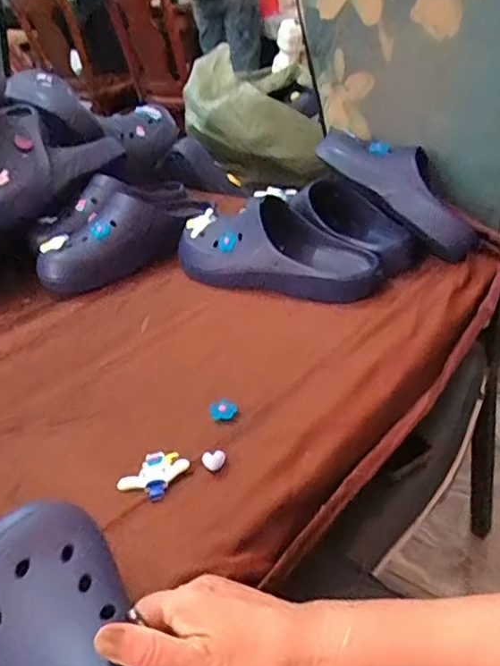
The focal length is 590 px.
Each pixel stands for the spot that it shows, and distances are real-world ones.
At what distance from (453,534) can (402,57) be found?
83.4 cm

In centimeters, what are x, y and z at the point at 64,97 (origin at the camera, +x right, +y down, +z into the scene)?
(-30.7, -39.1, 98.5)

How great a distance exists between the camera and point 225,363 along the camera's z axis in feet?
2.021

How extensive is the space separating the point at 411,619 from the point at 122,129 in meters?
1.032

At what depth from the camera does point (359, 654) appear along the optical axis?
0.320 meters

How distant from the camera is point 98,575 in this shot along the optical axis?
1.165 feet

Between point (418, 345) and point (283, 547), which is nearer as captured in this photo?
point (283, 547)

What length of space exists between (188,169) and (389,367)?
69.1cm

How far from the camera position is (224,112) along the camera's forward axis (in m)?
1.304

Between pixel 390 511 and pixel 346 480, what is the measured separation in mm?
168

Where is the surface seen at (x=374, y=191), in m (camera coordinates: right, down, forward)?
(0.164, -0.186, 0.771)

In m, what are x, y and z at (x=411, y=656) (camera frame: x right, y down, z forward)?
(0.088, 0.176, 0.321)

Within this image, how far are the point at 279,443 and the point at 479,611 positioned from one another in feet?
0.719

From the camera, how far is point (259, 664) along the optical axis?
1.031ft

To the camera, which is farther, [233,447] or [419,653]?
[233,447]

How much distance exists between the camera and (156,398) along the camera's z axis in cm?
57.8

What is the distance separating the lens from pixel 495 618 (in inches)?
13.06

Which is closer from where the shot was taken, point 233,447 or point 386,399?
point 233,447

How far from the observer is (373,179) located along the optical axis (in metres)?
0.740

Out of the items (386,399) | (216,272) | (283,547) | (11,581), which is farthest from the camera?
(216,272)

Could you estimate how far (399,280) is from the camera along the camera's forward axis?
724 mm

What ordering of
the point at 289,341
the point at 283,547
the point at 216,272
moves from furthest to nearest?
the point at 216,272
the point at 289,341
the point at 283,547

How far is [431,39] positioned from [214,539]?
27.18 inches
